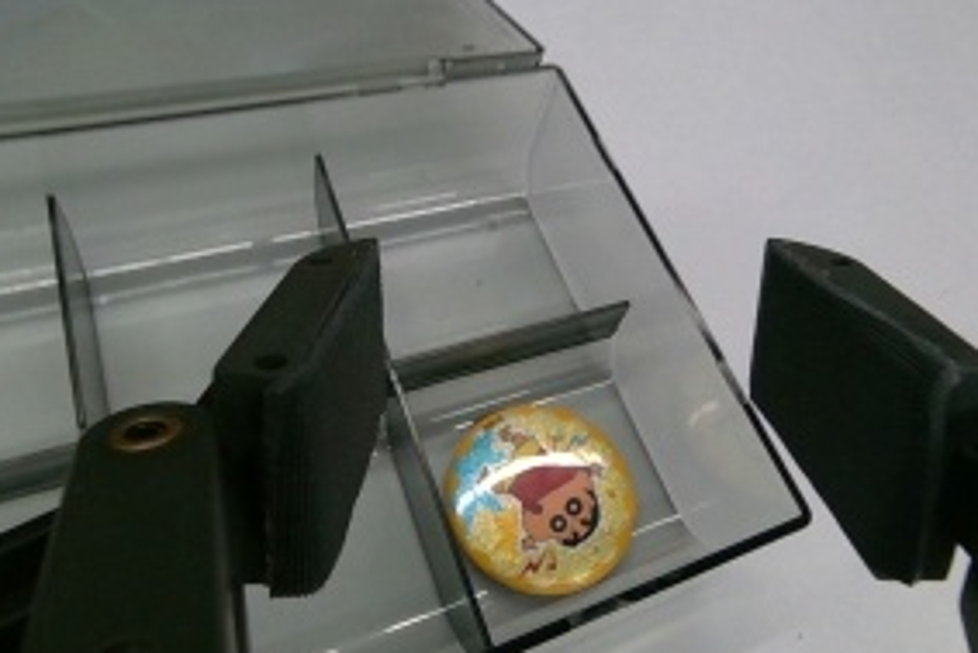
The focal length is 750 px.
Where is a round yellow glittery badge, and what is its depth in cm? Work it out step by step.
Pixel: (540, 485)
Edges: (540, 405), (540, 592)
Size in the image = 592 - 405 = 187 px
Real size ≈ 4.1 cm
Depth = focal length · real size / size in the image = 750 · 4.1 / 187 = 16.4 cm
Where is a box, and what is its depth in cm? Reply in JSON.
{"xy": [77, 105], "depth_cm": 15.5}
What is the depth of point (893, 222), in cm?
24.0
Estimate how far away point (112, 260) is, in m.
0.18
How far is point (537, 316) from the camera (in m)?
0.20
